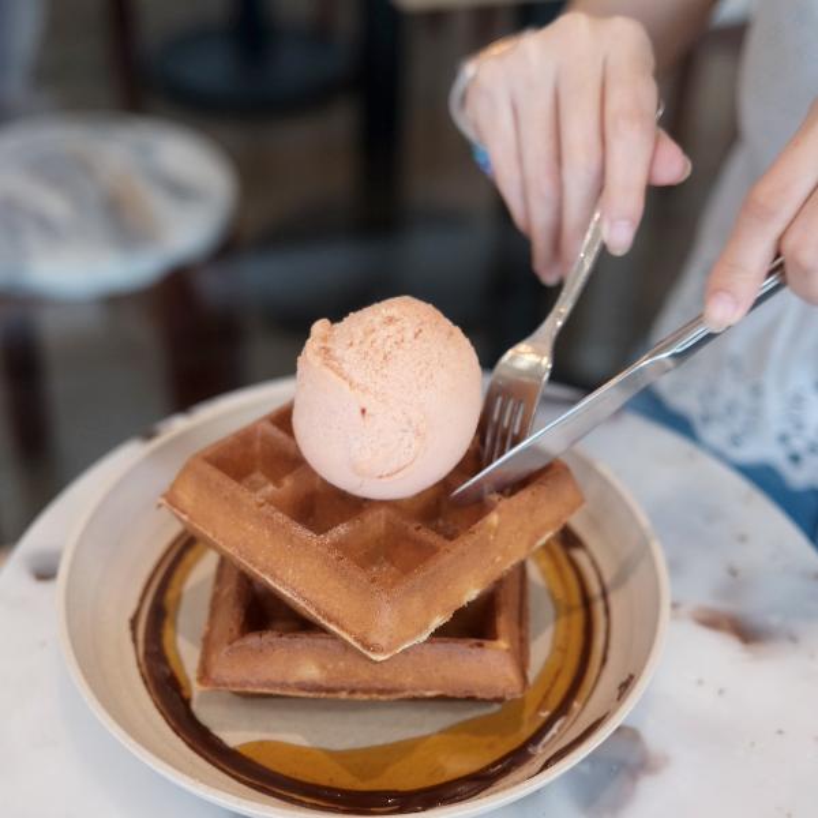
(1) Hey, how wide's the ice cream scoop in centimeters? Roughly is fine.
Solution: Approx. 6cm
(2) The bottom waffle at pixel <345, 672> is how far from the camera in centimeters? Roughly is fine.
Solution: Approx. 57cm
